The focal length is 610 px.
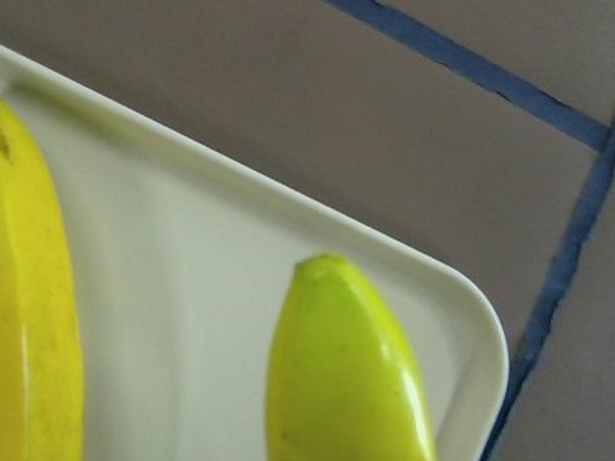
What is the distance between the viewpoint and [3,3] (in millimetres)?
193

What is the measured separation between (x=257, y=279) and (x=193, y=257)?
0.022m

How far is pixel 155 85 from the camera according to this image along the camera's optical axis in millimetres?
200

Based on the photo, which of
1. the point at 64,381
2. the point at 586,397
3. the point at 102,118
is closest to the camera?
the point at 64,381

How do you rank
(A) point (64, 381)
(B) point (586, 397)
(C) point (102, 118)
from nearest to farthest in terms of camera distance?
(A) point (64, 381) → (C) point (102, 118) → (B) point (586, 397)

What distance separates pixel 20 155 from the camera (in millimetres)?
170

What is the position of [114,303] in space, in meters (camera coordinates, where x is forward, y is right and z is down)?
(0.196, -0.062, 0.023)

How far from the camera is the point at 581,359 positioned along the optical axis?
0.221 m

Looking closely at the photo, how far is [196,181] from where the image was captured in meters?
0.199

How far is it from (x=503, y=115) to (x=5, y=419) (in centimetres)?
18.3

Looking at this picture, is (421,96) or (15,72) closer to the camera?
(15,72)

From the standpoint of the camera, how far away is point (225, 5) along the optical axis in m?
0.203

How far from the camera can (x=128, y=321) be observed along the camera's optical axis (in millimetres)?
197

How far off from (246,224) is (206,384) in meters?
0.054

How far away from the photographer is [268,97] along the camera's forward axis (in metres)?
0.205

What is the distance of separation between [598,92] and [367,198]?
96mm

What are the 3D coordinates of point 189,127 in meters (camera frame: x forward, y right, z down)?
(0.201, -0.039, -0.034)

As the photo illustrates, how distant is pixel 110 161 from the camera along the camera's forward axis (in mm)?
196

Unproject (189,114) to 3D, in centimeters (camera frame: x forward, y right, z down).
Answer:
(20.1, -3.9, -3.8)

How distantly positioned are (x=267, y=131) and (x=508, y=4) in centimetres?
9.9

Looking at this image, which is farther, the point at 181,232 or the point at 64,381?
the point at 181,232

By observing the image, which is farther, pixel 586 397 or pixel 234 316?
pixel 586 397
